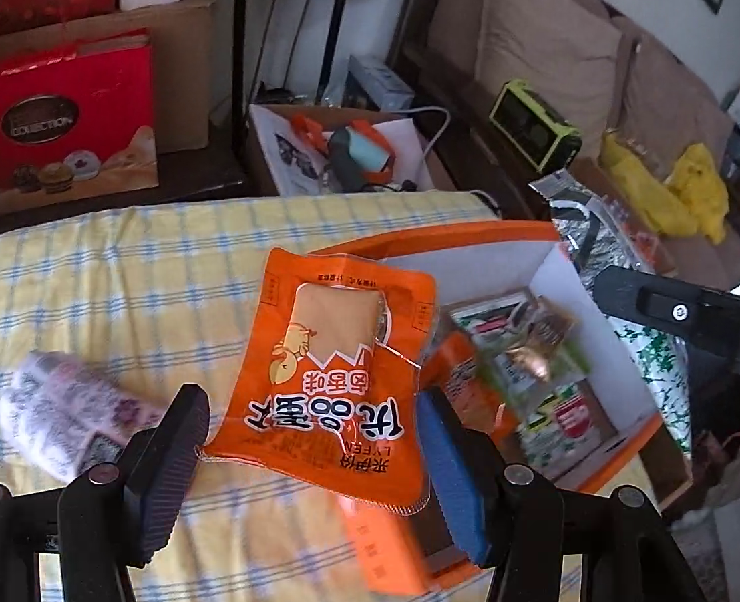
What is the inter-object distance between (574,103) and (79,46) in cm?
103.7

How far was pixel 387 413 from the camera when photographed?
115 mm

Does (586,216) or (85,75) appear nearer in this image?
(586,216)

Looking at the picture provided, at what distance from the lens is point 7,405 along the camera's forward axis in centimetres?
15.5

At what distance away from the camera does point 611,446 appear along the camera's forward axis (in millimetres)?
252

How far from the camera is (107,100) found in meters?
0.405

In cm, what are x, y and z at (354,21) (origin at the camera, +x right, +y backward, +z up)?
(-1.4, -88.8, 71.9)

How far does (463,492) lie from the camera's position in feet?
0.259

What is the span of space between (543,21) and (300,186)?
0.715m

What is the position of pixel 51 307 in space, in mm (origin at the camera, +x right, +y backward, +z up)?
(-219, -223, -6)

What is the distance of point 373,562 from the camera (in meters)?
0.172

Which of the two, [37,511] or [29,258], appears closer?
[37,511]

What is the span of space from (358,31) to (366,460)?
1.103 m

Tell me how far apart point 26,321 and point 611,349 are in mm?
440

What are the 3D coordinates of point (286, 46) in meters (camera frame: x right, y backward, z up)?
(-0.185, -0.854, 0.622)

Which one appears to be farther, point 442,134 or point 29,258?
point 442,134

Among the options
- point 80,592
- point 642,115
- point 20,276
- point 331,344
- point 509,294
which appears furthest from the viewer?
point 642,115

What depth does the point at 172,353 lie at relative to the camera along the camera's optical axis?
0.237 m

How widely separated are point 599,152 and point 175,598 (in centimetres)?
124.0

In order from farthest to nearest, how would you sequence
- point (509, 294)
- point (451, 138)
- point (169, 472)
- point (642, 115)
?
point (642, 115), point (451, 138), point (509, 294), point (169, 472)

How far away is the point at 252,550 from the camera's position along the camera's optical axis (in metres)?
0.183

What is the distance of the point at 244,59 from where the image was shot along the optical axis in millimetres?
835

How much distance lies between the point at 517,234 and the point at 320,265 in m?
0.221
